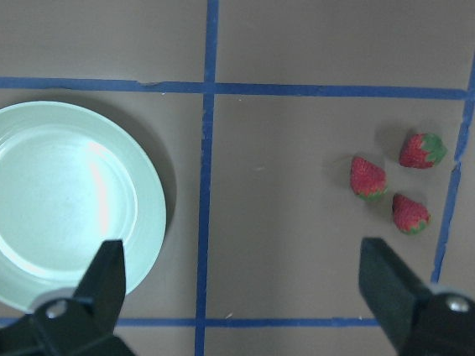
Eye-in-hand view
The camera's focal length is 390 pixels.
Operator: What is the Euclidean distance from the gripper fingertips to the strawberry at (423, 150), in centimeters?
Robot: approximately 24.9 centimeters
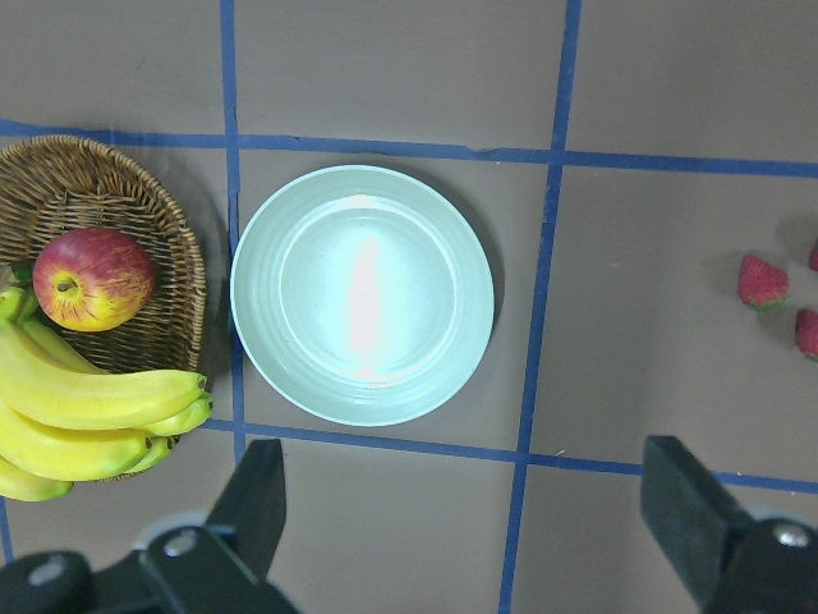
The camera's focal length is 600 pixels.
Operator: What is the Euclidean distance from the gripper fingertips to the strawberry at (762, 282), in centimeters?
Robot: approximately 33.2 centimeters
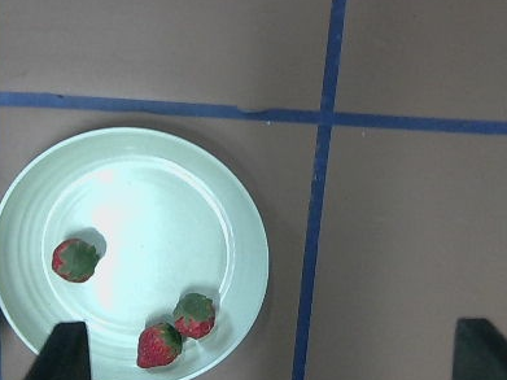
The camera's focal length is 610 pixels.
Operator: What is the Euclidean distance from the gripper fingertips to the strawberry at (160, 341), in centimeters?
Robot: approximately 29.6 centimeters
